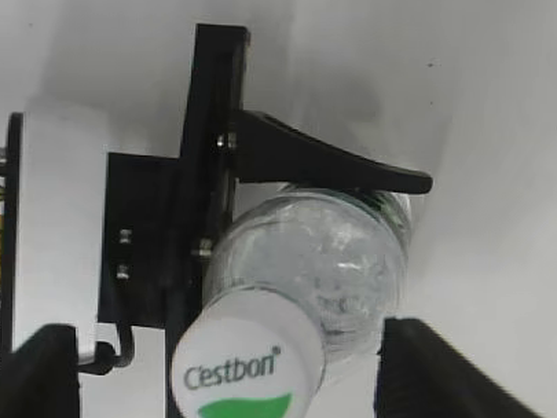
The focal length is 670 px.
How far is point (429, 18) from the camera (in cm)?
27.0
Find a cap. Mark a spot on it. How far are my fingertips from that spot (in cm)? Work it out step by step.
Where the fingertips would meet: at (229, 370), depth ~ 12.1 cm
Cap: at (249, 360), depth ~ 13.7 cm
Forward = object depth - fingertip depth = 13.7 - 12.1 = 1.6 cm
Right of the fingertips ~ 0.4 cm
Down from the fingertips ~ 0.1 cm
Total distance = sqrt(forward**2 + right**2 + down**2) = sqrt(1.6**2 + 0.4**2 + 0.1**2) = 1.7 cm
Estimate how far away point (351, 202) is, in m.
0.204
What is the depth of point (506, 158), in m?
0.271
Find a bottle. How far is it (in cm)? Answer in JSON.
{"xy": [304, 281], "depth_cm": 18.5}
